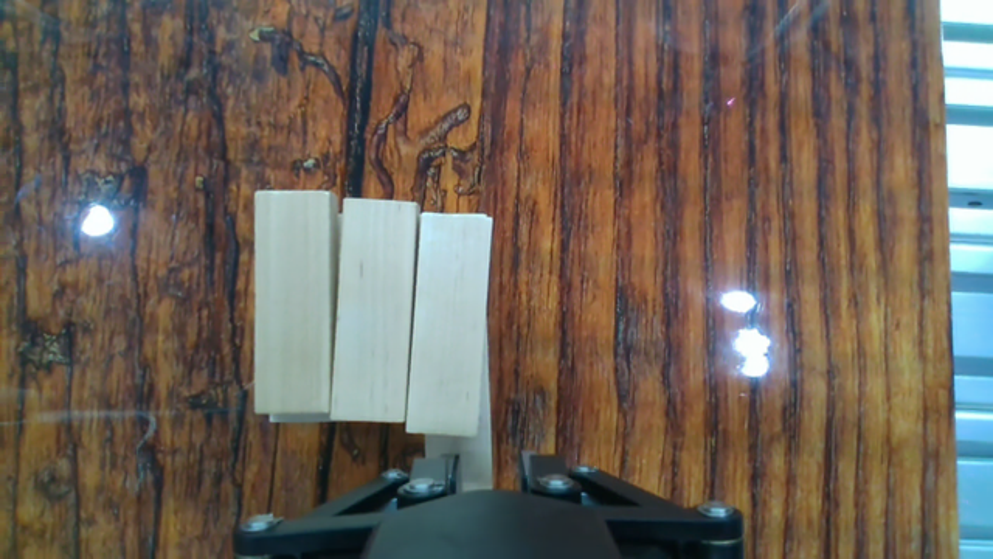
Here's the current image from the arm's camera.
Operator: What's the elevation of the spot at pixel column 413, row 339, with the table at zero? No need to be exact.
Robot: 9 cm
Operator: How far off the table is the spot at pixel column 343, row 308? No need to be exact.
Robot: 9 cm
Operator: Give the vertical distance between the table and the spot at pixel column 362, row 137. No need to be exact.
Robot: 0 cm
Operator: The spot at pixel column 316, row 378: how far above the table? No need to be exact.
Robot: 9 cm
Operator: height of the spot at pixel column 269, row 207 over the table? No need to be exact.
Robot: 9 cm
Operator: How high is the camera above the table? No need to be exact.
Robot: 33 cm
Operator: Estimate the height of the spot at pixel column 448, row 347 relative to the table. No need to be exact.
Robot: 9 cm
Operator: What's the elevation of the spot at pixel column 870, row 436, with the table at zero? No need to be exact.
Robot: 0 cm
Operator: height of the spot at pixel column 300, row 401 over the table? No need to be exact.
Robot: 9 cm
